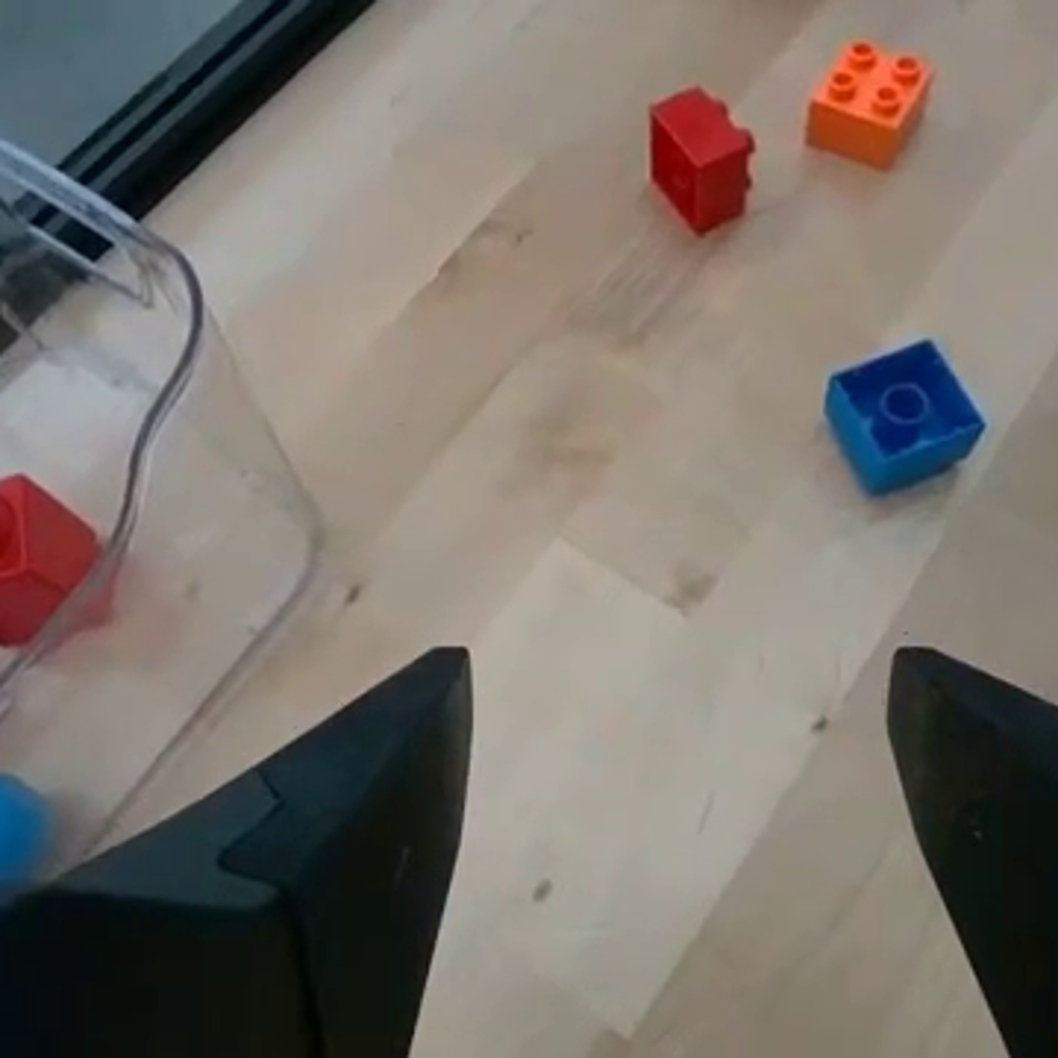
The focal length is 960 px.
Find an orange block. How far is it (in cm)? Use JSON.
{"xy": [868, 98], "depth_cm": 31.7}
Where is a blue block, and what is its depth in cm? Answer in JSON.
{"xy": [903, 412], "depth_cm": 27.4}
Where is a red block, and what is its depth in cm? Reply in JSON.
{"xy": [700, 145], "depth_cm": 29.9}
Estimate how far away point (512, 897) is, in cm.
24.4
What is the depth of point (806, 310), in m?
0.307
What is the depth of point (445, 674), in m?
0.098
